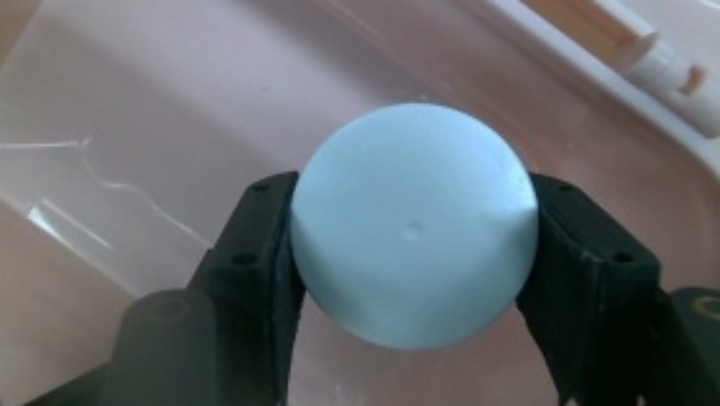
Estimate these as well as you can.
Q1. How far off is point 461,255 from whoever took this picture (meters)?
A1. Around 0.086m.

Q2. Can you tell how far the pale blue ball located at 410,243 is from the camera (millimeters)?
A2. Roughly 86mm.

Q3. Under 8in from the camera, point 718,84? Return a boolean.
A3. True

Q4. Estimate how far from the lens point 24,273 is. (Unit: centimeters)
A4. The depth is 20.5cm.

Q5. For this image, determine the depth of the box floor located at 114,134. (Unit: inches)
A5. I'd say 8.8in.

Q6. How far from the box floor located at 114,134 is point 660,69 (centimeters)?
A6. That's roughly 20.2cm.

